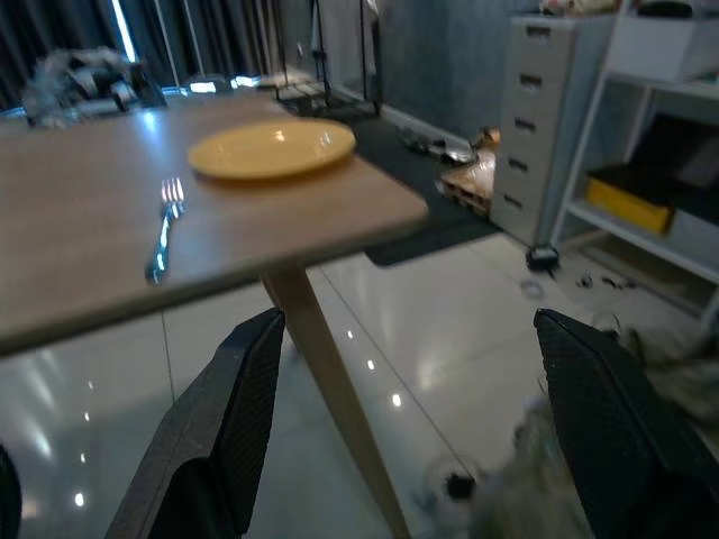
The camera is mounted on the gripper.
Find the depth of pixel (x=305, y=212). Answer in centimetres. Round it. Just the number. 46
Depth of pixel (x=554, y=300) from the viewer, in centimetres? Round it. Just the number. 146
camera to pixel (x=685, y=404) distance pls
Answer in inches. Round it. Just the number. 20
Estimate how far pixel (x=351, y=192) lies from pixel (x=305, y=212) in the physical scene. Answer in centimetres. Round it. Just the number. 6
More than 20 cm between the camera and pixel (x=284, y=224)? Yes.
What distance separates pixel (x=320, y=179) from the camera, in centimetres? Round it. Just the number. 53
